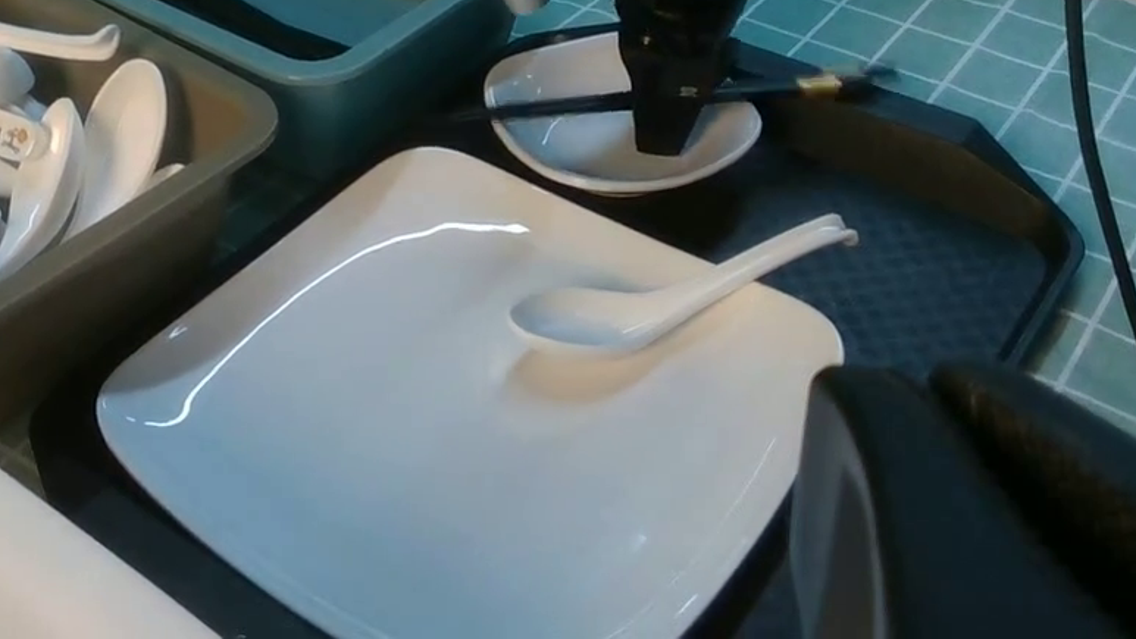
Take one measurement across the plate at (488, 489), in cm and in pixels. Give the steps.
True size ≈ 24.1 cm
Edge pixels: (197, 307), (747, 548)
Size in the image = sqrt((747 - 197)^2 + (548 - 307)^2) = 600 px
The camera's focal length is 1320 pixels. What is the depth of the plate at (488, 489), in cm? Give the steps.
Distance from the camera = focal length * true size / size in the image = 1320 * 24.1 / 600 = 53.0 cm
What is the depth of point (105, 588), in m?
0.323
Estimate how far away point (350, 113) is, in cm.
63.5
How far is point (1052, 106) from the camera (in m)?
0.713
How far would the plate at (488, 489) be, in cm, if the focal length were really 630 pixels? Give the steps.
Distance from the camera = focal length * true size / size in the image = 630 * 24.1 / 600 = 25.3 cm
